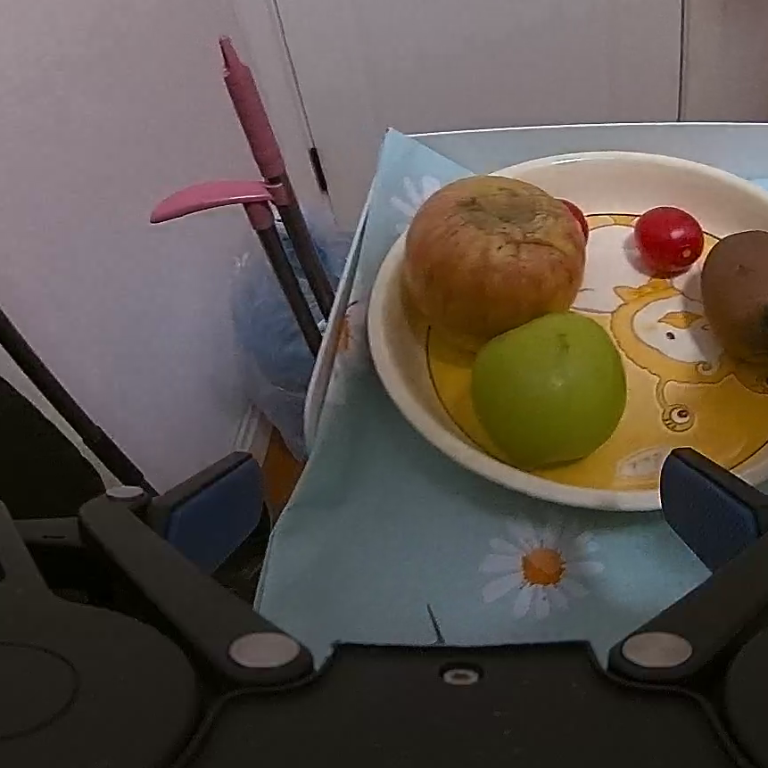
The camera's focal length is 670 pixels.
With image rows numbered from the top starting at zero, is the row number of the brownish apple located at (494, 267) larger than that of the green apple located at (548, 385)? no
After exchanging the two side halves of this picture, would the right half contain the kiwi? no
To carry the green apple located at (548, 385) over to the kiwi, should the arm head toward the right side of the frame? yes
